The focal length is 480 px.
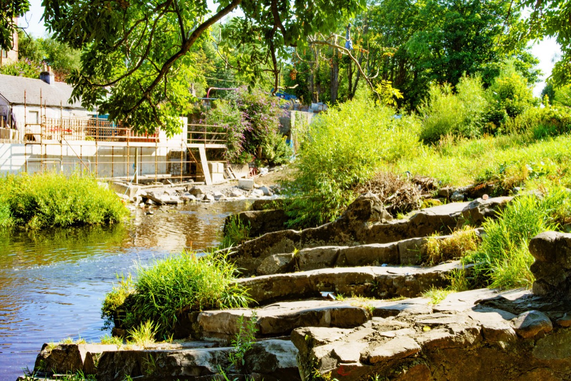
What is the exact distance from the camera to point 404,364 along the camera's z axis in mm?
3221

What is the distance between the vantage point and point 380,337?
345cm

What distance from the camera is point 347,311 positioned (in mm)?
4555

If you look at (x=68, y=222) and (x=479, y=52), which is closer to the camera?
(x=68, y=222)

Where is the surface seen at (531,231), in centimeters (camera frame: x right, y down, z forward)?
(285, 47, 552)

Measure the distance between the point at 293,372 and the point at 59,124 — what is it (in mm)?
22945

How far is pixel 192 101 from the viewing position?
9438mm

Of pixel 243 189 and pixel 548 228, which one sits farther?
pixel 243 189

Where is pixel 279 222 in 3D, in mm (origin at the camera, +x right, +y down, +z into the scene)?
(-147, 735, 10930)

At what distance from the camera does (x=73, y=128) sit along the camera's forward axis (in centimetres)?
2402

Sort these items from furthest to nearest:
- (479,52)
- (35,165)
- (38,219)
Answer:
(479,52) → (35,165) → (38,219)

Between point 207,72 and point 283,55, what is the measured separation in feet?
131

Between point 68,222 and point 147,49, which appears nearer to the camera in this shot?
point 147,49

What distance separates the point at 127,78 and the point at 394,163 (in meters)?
7.28

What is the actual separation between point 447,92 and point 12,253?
56.4ft

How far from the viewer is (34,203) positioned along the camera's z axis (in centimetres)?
1512

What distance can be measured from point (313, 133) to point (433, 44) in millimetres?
22338

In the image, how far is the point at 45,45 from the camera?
37.1 m

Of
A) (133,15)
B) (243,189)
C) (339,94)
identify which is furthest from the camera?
(339,94)

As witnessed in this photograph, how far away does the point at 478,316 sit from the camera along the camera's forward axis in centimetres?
367

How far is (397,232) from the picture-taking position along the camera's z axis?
7434mm

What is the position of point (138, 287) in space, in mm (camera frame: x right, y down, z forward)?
(-2043, 1354, 6645)

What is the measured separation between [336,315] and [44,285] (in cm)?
698
